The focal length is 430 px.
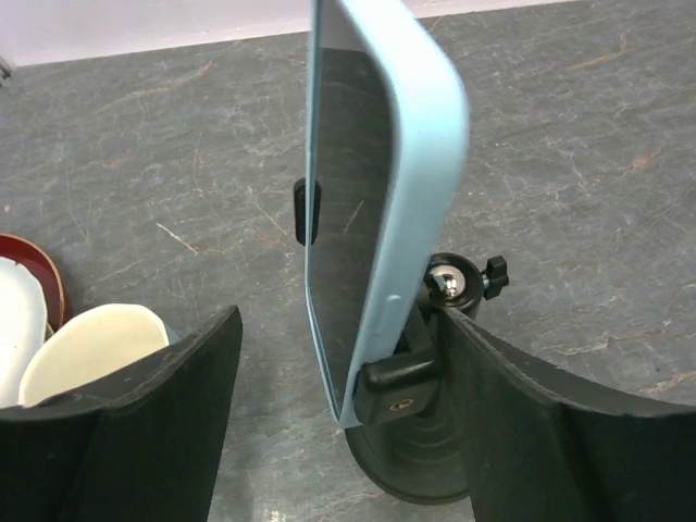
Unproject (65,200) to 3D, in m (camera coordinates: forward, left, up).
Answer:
(0.482, 0.321, 0.070)

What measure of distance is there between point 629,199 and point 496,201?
11.7cm

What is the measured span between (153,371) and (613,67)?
599mm

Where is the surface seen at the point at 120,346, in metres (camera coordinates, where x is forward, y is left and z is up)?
(0.253, 0.135, -0.051)

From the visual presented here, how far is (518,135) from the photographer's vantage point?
451 millimetres

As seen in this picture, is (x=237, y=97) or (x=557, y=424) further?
(x=237, y=97)

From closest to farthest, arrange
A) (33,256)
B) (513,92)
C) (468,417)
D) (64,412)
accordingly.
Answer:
1. (64,412)
2. (468,417)
3. (33,256)
4. (513,92)

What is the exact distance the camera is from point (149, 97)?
587 mm

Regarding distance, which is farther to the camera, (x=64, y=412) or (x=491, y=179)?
(x=491, y=179)

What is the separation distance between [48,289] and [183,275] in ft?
0.42

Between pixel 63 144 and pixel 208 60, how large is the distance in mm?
232

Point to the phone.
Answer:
(370, 163)

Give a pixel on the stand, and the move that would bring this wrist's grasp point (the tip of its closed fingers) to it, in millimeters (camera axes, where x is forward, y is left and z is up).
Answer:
(405,468), offset (117, -39, -109)

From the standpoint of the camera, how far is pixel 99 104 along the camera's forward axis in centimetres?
59.2

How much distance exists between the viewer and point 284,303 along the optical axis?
366 mm

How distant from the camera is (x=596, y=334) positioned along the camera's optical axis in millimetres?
316

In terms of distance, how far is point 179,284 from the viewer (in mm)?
392

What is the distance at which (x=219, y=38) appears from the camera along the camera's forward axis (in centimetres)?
66.1

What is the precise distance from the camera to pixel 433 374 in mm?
131
